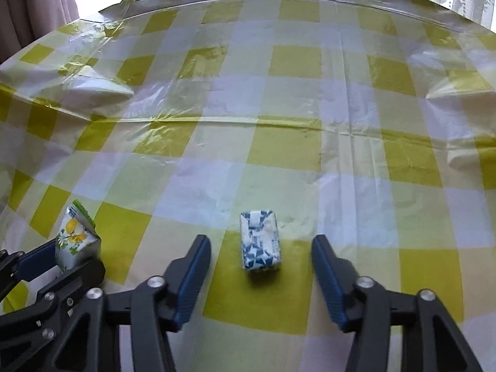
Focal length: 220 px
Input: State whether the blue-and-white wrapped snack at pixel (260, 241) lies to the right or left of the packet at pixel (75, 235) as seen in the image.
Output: right
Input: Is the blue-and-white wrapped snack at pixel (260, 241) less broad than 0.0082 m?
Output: Nope
